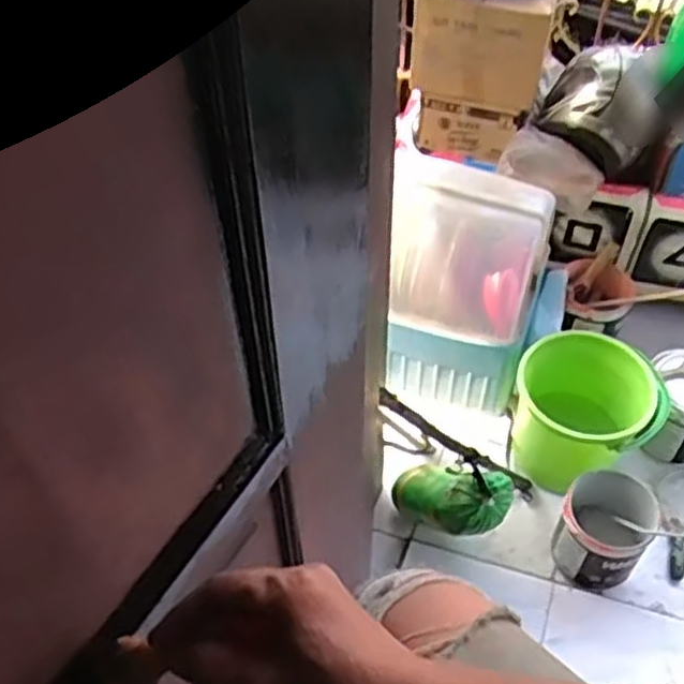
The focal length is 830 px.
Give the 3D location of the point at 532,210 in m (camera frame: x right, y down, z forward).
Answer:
(0.379, -0.260, 1.642)

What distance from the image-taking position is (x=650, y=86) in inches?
74.62

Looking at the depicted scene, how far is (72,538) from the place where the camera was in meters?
0.376

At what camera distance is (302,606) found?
356 mm

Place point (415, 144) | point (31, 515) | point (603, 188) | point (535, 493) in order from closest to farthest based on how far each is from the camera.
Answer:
1. point (31, 515)
2. point (535, 493)
3. point (603, 188)
4. point (415, 144)

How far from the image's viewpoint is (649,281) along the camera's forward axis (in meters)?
1.926

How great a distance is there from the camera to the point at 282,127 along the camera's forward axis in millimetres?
2250

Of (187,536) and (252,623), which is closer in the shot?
(252,623)

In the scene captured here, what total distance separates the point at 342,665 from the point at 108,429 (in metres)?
0.145

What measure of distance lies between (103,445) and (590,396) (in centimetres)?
153.7

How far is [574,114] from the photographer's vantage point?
180.9 cm

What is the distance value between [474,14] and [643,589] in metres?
1.218

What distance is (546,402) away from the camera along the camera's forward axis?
1848 mm

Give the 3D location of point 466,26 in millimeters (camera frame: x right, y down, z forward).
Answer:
(265, -659, 1782)

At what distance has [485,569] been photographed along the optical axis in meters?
1.506

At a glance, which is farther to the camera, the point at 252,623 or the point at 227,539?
the point at 227,539

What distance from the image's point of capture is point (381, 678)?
34.3 centimetres

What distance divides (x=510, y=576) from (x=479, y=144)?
38.13 inches

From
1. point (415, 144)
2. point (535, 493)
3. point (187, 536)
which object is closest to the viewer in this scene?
point (187, 536)

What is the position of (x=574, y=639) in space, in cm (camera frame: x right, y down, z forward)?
(42.8, 55.1, 145.8)

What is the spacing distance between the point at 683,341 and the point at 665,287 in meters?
0.133

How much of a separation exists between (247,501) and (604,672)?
1.153 metres

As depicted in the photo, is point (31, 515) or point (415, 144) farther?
point (415, 144)
